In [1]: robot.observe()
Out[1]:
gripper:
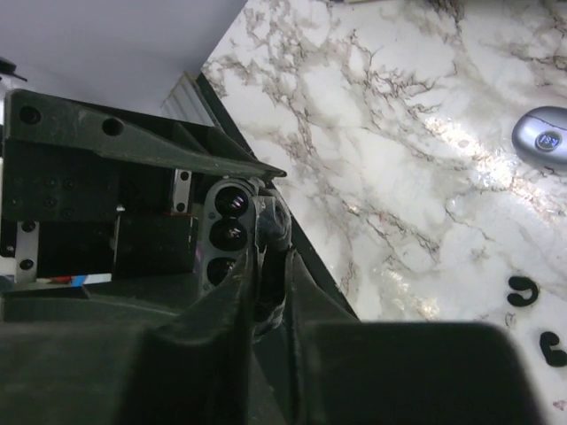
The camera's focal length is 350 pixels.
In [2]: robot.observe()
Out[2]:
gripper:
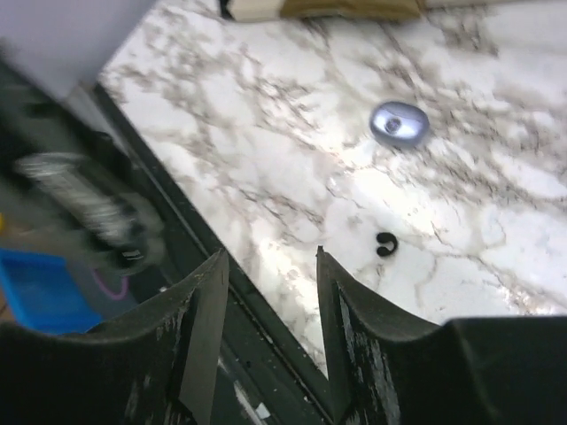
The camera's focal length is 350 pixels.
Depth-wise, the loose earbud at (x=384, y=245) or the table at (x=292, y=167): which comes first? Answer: loose earbud
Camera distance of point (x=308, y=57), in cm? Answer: 47.0
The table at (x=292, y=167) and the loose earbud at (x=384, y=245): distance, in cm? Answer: 15.1
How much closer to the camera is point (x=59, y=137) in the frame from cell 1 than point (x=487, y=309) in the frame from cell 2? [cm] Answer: 17.2
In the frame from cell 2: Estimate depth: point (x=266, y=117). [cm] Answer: 47.8
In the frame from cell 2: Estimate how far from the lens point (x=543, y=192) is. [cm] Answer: 32.7
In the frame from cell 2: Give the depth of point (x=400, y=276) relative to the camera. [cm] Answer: 36.4
